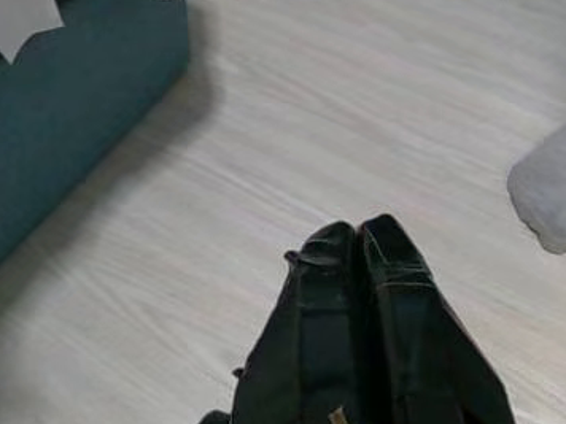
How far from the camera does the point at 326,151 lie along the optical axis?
2.211 feet

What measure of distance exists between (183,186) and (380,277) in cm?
58.5

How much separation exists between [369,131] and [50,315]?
1.194 ft

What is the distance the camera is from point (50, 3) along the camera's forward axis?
0.391 meters

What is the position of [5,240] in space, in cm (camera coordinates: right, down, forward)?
(-24.5, 2.5, 57.7)

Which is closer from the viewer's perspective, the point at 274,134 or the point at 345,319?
the point at 345,319

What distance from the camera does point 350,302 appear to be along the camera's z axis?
7.9cm

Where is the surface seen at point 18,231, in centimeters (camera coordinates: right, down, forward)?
(-23.9, 1.6, 58.8)

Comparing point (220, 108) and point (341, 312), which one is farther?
point (220, 108)

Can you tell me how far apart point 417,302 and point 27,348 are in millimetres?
553

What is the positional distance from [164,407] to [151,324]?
0.243ft

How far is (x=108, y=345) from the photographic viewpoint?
565 mm

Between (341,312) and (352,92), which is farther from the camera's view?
(352,92)

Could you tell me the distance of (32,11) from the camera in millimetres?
385

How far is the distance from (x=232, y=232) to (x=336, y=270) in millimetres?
542

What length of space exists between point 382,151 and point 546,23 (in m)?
0.286

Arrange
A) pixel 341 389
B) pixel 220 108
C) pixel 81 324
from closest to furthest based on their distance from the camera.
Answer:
pixel 341 389 < pixel 81 324 < pixel 220 108

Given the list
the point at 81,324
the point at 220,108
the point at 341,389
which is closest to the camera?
the point at 341,389

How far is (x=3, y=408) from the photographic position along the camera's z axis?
53.9 centimetres

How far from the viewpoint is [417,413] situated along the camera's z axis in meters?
0.065

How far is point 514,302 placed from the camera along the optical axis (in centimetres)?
58.0

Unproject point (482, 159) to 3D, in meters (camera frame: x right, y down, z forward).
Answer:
(0.206, -0.055, 0.663)

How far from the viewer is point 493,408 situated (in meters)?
0.069
